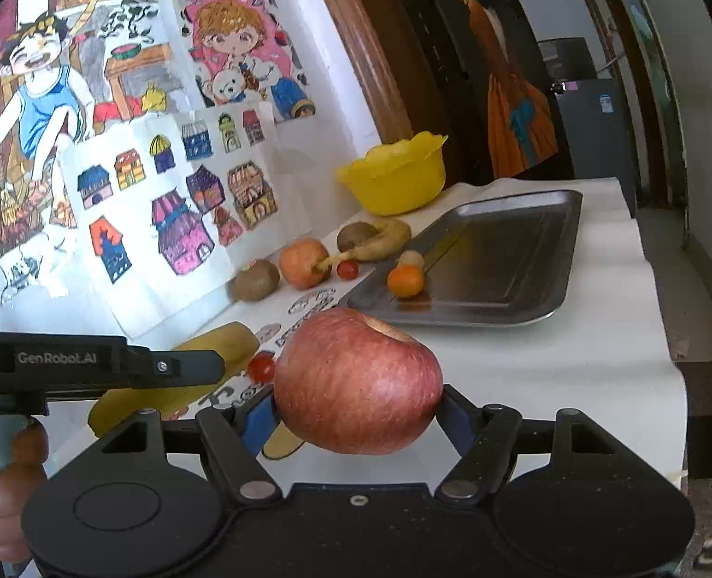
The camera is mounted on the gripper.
> Along the viewing direction, how far away is the point at (99,305)?
[1] 0.325 m [2] 0.033 m [3] 0.152 m [4] 0.071 m
[1] 0.325 m
> So how far away from us is the point at (282,216) in this picture?
[1] 1.694 m [2] 0.317 m [3] 0.969 m [4] 0.554 m
[4] 0.554 m
> Is the point at (123,230) at less than 0.7 m from the camera?
[1] No [2] Yes
[2] Yes
> 0.47 m — is the point at (386,296) closer than that to the camera?
[1] No [2] Yes
[2] Yes
> How much distance separates the camera from the point at (577,102)?
[1] 5.349 m [2] 1.302 m [3] 2.639 m
[2] 1.302 m
